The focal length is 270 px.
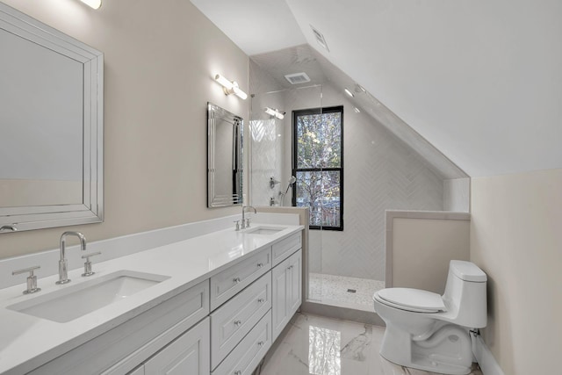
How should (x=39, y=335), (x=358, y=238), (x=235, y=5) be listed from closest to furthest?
(x=39, y=335)
(x=235, y=5)
(x=358, y=238)

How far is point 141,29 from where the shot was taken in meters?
1.63

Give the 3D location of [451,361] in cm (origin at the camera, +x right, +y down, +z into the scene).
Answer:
(114, 116, 182)

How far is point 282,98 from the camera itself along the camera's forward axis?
3055 millimetres

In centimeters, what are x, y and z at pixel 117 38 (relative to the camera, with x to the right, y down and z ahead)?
(-88, -80, 147)

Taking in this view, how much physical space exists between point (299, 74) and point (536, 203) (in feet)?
7.84

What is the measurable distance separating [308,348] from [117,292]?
1481 millimetres

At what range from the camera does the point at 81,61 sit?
1279mm

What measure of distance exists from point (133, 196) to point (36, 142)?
1.71 ft

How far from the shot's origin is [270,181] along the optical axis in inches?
119

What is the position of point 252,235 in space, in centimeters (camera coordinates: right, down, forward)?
(-22, 38, 213)

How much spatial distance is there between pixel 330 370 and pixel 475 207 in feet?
5.07

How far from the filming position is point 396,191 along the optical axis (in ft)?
11.0

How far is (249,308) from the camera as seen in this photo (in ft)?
5.12

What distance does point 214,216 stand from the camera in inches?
90.9

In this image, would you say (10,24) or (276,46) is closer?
(10,24)

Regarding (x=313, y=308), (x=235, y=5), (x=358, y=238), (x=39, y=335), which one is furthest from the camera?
(x=358, y=238)

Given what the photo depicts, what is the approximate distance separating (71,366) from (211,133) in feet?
5.93

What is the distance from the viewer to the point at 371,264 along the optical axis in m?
3.42

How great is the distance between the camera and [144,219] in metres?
1.63

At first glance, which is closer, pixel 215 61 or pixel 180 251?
pixel 180 251

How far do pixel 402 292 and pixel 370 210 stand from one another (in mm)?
1537

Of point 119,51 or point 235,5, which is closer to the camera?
point 119,51
